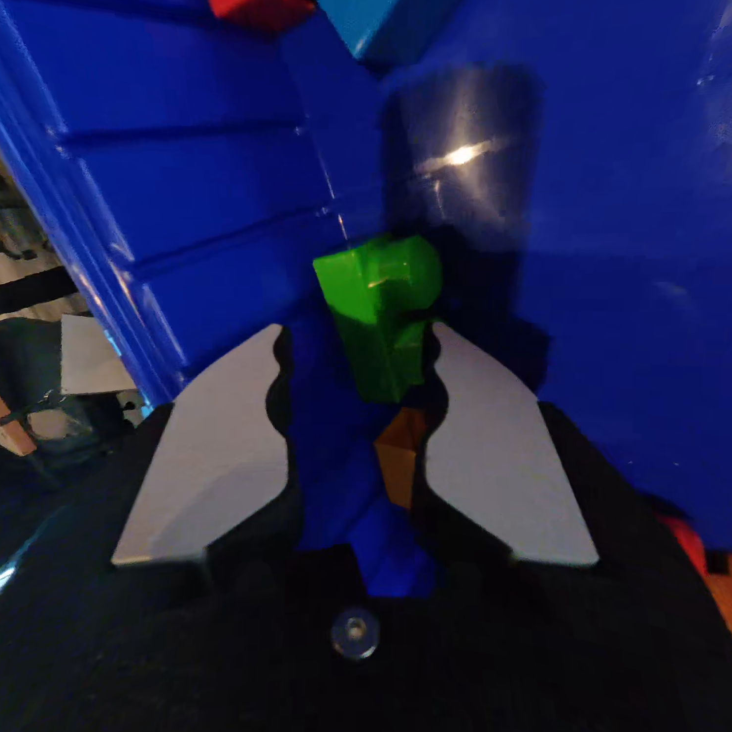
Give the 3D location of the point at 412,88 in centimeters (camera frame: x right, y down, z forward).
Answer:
(1.5, -9.2, 13.1)

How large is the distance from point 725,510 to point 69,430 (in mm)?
1805

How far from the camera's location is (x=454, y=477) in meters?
0.08

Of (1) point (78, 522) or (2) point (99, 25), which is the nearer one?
(1) point (78, 522)

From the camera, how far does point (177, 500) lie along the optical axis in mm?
71

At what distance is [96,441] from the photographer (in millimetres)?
1538

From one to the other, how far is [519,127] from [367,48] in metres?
0.05

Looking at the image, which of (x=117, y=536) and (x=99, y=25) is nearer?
(x=117, y=536)

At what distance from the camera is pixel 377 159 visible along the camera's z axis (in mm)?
149

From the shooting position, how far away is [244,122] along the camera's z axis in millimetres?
133

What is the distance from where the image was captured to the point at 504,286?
14.7cm

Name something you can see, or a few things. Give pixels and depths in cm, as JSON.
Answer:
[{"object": "blue bin", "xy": [654, 248], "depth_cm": 11.8}, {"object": "green block", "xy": [373, 315], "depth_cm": 13.2}]

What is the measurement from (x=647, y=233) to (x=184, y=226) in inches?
5.37

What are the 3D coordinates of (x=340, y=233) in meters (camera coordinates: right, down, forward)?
(-0.012, -0.057, 0.172)

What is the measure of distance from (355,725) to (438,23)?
15.8 cm

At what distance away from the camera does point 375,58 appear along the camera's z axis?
110 millimetres

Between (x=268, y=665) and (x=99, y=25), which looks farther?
(x=99, y=25)

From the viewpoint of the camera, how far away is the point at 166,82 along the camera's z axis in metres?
0.11
